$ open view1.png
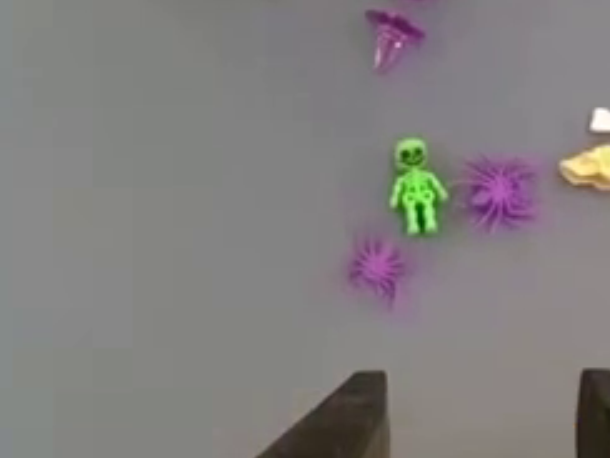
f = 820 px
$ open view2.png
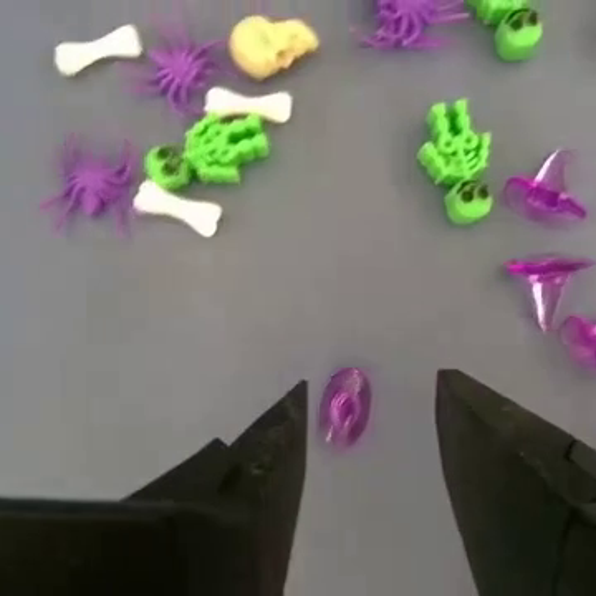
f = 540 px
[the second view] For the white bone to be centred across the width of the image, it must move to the right.
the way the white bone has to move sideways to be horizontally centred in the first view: left.
